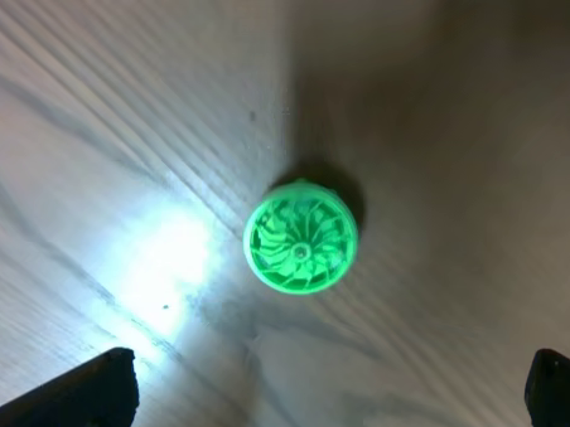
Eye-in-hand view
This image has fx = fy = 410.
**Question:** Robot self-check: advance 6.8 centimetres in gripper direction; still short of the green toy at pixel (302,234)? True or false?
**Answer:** True.

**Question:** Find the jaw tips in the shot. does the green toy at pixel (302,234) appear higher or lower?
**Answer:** Higher.

